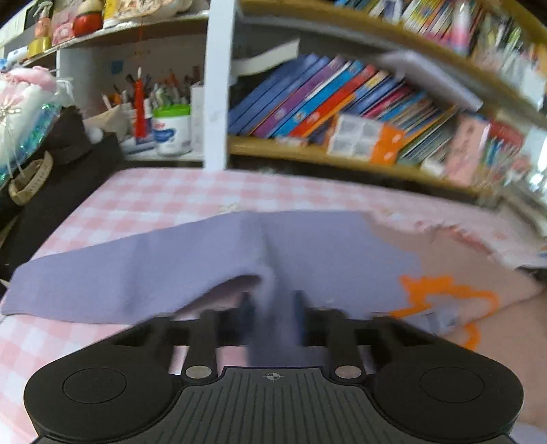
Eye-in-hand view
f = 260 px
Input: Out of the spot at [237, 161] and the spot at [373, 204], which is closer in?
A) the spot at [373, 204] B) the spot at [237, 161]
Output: A) the spot at [373, 204]
